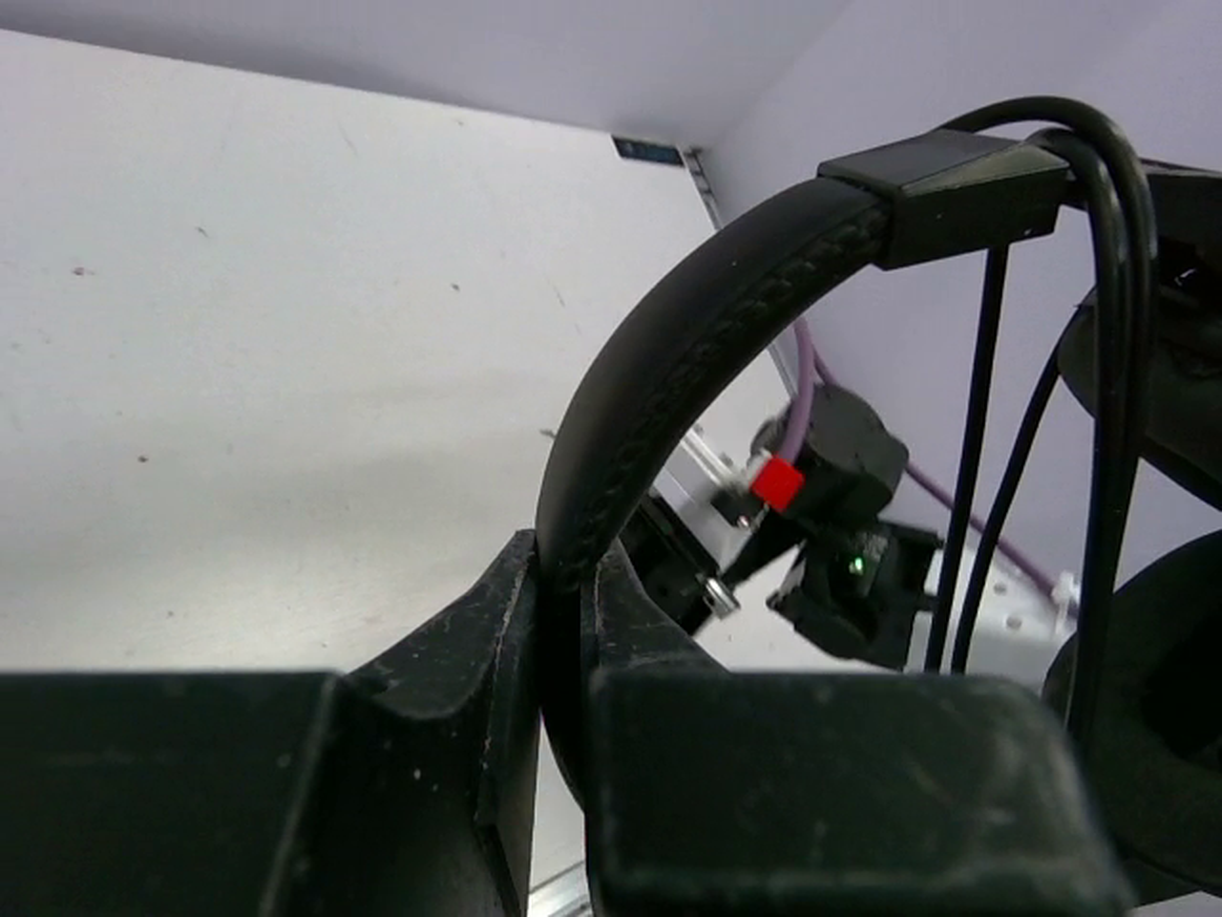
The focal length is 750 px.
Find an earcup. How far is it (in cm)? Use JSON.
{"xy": [1159, 793], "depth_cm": 14.8}
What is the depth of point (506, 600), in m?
0.104
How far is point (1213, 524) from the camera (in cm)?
64.3
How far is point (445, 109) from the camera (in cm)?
75.9
